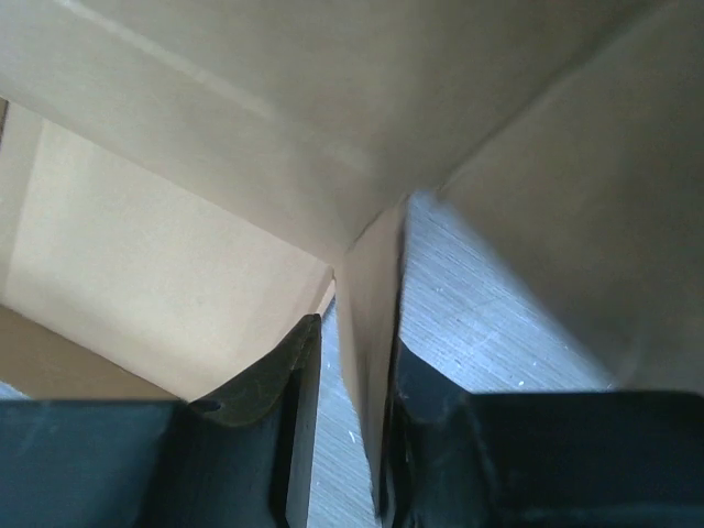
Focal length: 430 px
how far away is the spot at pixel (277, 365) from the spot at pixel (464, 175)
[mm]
Best guess: 241mm.

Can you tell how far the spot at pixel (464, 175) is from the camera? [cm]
30.0cm, roughly.

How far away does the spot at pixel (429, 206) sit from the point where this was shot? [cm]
Around 31.1cm.

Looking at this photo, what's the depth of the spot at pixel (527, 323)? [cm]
Looks like 31.6cm.

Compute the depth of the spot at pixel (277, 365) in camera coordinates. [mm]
The camera is 97mm from the spot at pixel (277, 365).

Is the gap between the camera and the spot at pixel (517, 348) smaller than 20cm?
no

